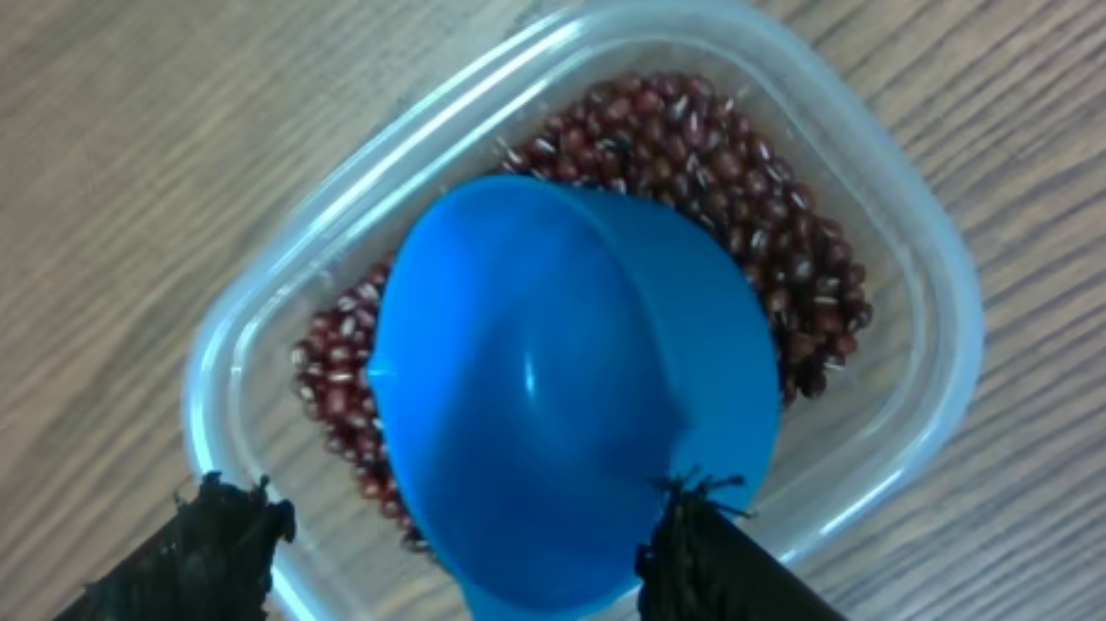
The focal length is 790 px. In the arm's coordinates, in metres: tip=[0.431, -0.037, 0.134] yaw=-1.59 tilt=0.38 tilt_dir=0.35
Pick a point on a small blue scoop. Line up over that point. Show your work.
Small blue scoop: pixel (576, 366)
Spot straight below the gripper: (527, 355)
Offset right in the image ≈ 0.012 m
Offset up in the image ≈ -0.001 m
Image right, in the arm's axes = (cos(yaw), sin(yaw)) = (cos(-1.59), sin(-1.59)) = (-0.019, -1.000)
Image up, in the arm's axes = (-sin(yaw), cos(yaw)) = (1.000, -0.019)
Move = offset right * image right + offset up * image up = 0.012 * (-0.019, -1.000) + (-0.001) * (1.000, -0.019) = (-0.001, -0.012) m
Target = tip + move = (0.431, -0.037) + (-0.001, -0.012) = (0.430, -0.049) m
Length of the move = sqrt((-0.001)^2 + (-0.012)^2) = 0.012 m
Lined up before moving (within 0.02 m)? 0.012 < 0.02, so yes
